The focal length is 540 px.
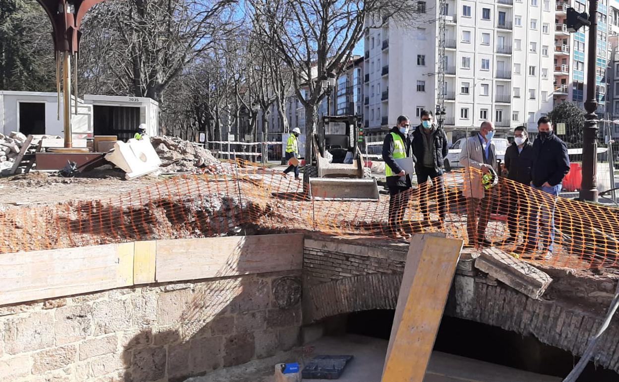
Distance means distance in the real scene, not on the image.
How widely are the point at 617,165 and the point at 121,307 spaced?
19.4 metres

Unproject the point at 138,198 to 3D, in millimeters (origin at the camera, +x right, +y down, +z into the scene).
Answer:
(-2385, 100, 7582)

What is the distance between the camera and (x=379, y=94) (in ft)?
172

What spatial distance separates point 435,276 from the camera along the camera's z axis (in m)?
4.82

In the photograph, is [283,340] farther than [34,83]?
No

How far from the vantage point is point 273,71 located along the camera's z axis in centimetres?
2838

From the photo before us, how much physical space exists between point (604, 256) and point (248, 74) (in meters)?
30.9

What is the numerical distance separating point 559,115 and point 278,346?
48.7 m

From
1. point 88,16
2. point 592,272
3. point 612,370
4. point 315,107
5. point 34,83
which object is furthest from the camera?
point 34,83

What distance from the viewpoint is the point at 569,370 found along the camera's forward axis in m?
5.72

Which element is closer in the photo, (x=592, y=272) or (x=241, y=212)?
(x=592, y=272)

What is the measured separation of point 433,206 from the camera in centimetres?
661

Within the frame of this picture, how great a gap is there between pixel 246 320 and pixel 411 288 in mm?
2309

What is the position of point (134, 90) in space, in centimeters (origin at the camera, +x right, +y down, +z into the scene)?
(-792, -457, 2459)

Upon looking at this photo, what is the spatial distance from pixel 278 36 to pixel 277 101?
1564cm

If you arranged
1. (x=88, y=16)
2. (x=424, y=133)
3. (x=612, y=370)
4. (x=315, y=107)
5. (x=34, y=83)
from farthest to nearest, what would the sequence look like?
(x=34, y=83)
(x=88, y=16)
(x=315, y=107)
(x=424, y=133)
(x=612, y=370)

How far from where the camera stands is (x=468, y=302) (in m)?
4.94

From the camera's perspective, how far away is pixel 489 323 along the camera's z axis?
488cm

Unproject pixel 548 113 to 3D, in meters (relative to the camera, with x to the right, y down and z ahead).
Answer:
(23.26, -7.56, 52.91)

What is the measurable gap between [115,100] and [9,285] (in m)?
16.5

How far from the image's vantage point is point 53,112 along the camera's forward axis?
20.7m

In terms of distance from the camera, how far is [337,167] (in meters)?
12.7

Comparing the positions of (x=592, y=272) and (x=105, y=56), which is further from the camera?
(x=105, y=56)
